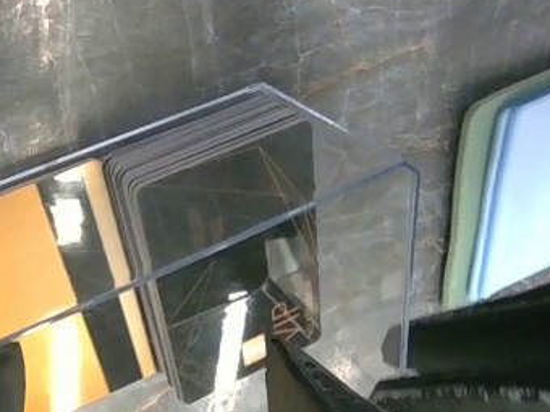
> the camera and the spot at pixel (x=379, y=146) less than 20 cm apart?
no
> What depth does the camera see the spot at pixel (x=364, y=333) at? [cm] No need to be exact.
30 cm
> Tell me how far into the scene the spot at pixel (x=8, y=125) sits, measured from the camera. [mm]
176 mm
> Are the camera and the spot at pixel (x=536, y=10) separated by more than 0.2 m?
yes
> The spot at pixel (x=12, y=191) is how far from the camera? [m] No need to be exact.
0.18 m
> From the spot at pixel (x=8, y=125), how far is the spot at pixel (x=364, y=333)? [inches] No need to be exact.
7 in
